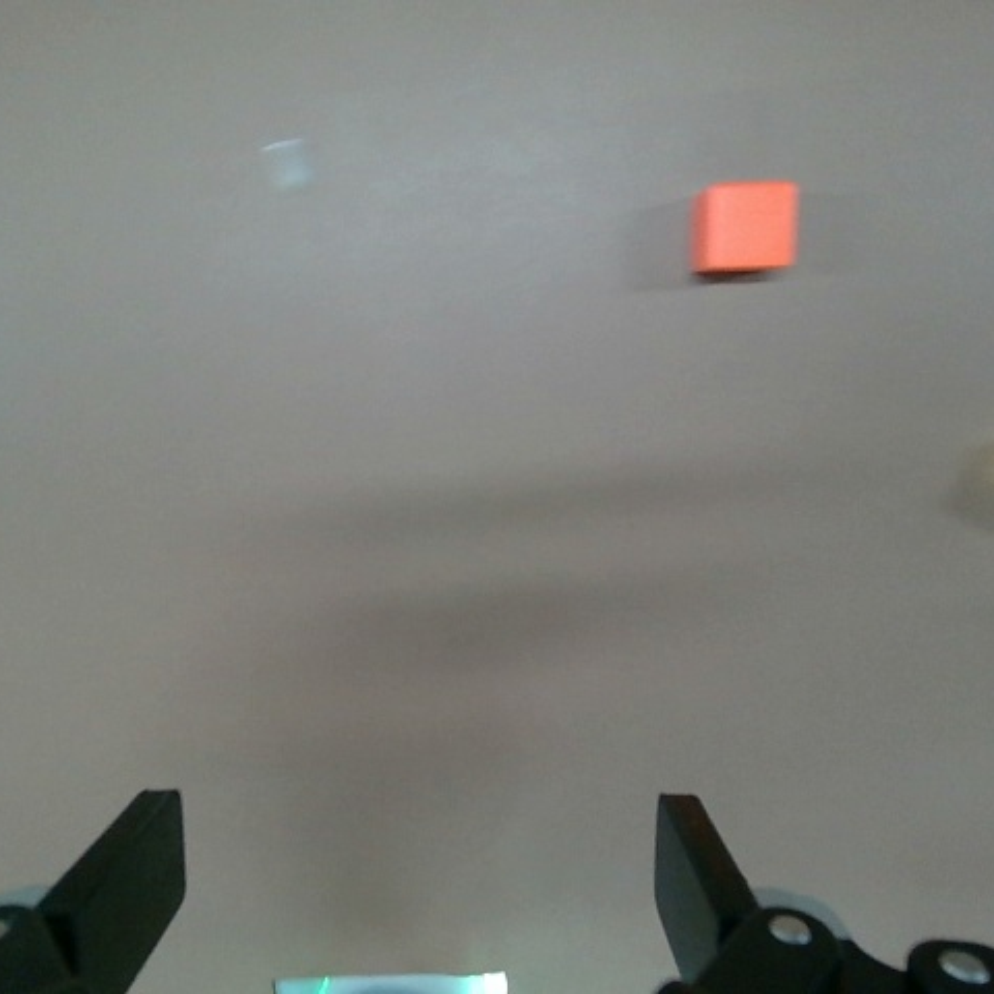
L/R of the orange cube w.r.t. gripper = Right.
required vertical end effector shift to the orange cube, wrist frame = Up: 20.4 cm.
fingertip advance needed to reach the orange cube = 33.8 cm.
